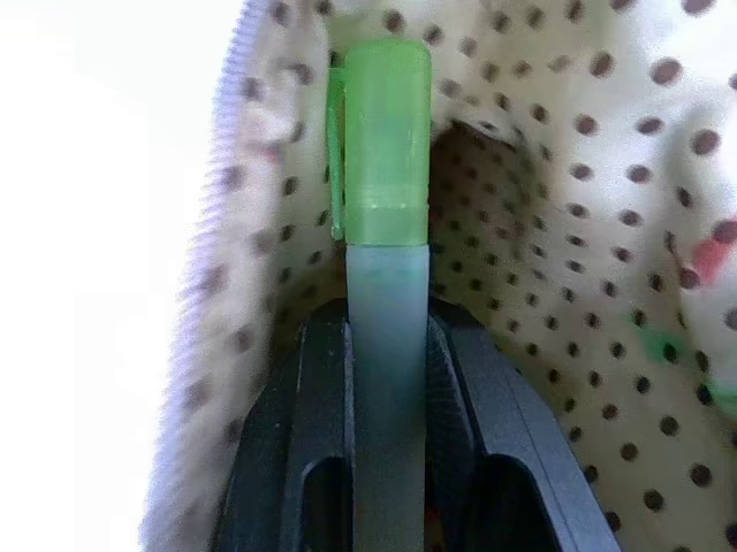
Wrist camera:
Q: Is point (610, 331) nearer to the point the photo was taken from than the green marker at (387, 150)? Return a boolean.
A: false
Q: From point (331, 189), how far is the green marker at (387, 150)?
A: 0.7 in
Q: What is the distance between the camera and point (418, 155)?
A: 3.2 in
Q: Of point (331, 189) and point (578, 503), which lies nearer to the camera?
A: point (578, 503)
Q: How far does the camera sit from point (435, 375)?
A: 3.0 in
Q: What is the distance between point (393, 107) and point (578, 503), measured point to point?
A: 2.6 in
